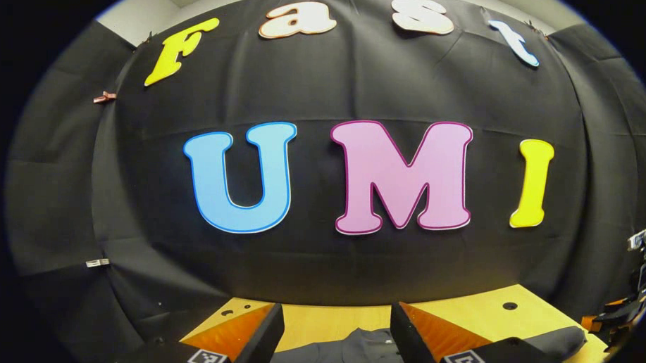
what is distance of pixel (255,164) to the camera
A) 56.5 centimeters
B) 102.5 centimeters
A

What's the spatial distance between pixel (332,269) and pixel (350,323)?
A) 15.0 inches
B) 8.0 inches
B

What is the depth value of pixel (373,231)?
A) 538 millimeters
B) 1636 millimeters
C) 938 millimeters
A

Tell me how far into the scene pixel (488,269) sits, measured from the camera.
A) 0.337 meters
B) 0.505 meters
B

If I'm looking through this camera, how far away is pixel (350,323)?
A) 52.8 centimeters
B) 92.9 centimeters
A

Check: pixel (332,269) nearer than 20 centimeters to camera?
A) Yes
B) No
B

